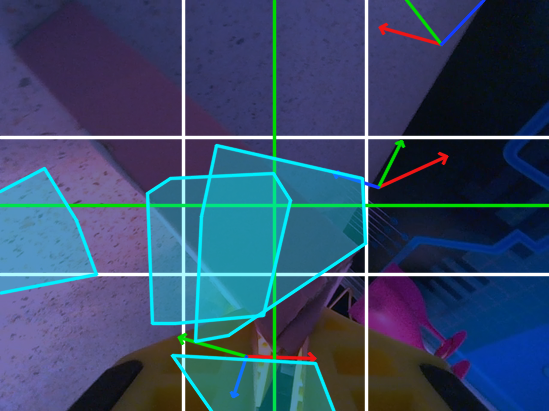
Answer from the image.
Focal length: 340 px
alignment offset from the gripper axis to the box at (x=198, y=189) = left by 0.022 m, up by 0.036 m
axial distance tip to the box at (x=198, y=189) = 0.013 m
